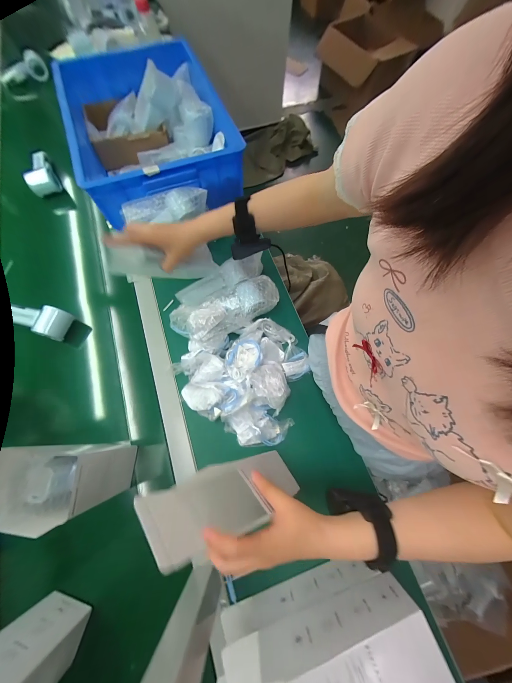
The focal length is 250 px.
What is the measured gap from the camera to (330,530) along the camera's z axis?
0.264 m

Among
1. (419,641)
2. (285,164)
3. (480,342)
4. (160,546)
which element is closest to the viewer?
(480,342)

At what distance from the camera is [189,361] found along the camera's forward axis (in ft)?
1.603

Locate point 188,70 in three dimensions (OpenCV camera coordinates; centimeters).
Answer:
(-16.8, -67.5, 61.1)

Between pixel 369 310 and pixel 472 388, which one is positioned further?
pixel 369 310

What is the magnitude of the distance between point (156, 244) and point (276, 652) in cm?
56.5

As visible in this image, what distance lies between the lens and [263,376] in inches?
18.23

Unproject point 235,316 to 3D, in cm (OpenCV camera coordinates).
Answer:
(-4.3, -5.1, 51.0)

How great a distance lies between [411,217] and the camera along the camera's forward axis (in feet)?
0.458

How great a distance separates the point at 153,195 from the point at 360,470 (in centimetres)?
68.0

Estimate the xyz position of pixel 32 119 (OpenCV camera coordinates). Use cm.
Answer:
(-79.9, -79.0, 87.4)

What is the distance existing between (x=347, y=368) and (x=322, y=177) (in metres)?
0.266

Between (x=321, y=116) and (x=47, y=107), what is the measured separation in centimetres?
216.2

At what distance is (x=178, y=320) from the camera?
500mm

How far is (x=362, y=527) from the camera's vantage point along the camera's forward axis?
268mm

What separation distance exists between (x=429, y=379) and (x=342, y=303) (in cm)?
128.5

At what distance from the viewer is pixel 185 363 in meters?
0.488

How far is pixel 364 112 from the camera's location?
212 mm

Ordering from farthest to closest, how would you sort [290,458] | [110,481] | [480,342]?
1. [290,458]
2. [110,481]
3. [480,342]

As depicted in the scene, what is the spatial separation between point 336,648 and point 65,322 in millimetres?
664

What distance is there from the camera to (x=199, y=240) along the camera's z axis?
1.346ft

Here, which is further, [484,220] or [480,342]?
[480,342]

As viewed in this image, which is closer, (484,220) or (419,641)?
(484,220)
